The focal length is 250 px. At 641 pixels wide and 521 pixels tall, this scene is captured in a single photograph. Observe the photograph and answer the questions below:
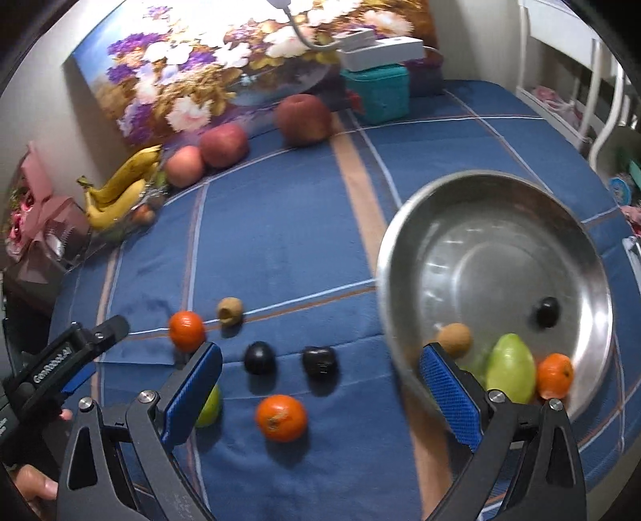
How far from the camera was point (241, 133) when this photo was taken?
1.002 feet

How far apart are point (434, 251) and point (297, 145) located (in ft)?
0.747

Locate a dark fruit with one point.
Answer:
(548,311)

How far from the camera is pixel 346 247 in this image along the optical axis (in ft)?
0.707

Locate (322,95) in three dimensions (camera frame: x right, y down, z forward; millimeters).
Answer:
(5, -285, 315)

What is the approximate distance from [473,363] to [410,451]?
0.262 ft

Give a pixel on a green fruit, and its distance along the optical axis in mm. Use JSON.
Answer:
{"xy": [511, 369], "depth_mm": 112}

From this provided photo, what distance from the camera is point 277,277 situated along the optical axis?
0.221 m

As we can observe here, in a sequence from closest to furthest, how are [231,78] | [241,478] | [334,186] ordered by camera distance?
[241,478], [334,186], [231,78]

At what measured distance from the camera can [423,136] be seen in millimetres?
260

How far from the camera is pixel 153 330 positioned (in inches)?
9.29

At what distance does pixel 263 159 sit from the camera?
12.29 inches

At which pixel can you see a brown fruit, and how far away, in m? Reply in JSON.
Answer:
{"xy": [455, 339], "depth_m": 0.143}

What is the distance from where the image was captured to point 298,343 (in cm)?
19.1

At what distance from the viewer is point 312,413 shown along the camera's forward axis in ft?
0.537

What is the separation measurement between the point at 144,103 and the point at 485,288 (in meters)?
0.537

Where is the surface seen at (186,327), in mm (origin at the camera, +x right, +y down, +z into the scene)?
(-118, 46, 193)

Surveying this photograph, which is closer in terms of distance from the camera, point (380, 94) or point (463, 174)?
point (463, 174)

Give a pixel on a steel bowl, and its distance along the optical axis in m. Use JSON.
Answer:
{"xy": [405, 225], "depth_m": 0.179}

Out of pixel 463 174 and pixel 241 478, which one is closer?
pixel 241 478

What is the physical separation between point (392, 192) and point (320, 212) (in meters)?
0.075
